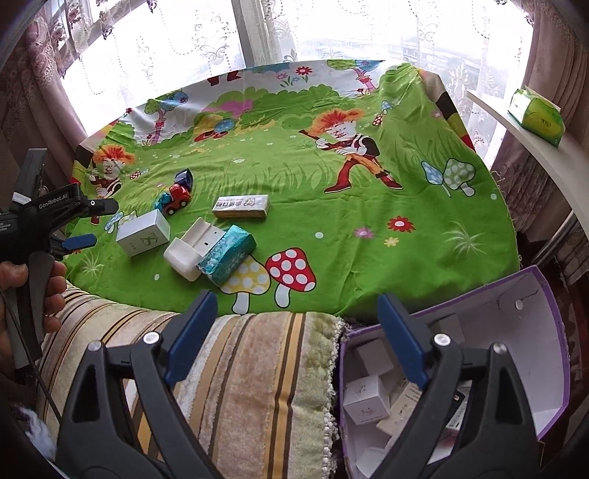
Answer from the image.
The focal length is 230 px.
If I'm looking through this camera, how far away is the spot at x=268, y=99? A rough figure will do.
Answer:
About 0.52 m.
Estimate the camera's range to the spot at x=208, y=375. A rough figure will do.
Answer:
About 0.12 m.
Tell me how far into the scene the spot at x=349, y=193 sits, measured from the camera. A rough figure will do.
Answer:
About 0.32 m.
